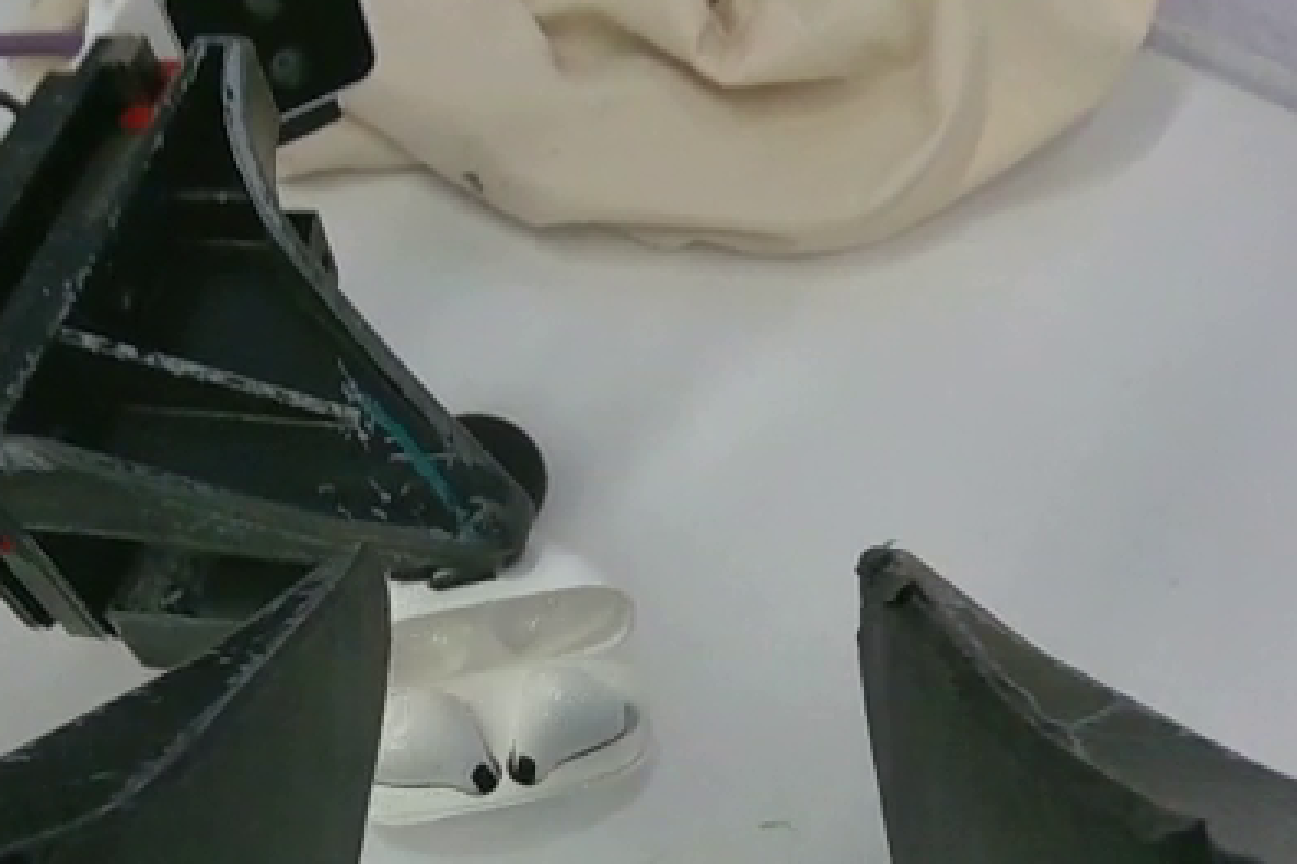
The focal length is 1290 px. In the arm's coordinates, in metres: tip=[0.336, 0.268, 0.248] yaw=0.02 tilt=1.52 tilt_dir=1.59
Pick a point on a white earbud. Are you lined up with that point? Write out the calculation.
White earbud: pixel (431, 744)
Going straight down, the gripper lands at: (625, 758)
Error right in the picture ≈ -0.028 m
Error up in the picture ≈ -0.002 m
Picture right, in the arm's axes = (cos(yaw), sin(yaw)) = (cos(0.02), sin(0.02)) = (1.000, 0.020)
Picture up, in the arm's axes = (-sin(yaw), cos(yaw)) = (-0.020, 1.000)
Move = error right · picture right + error up · picture up = -0.028 · (1.000, 0.020) + (-0.002) · (-0.020, 1.000) = (-0.028, -0.003) m
Target = tip + move = (0.336, 0.268) + (-0.028, -0.003) = (0.308, 0.265) m
Length of the move = √((-0.028)² + (-0.003)²) = 0.028 m
Lined up (within 0.02 m)? 0.028 ≥ 0.02, so no
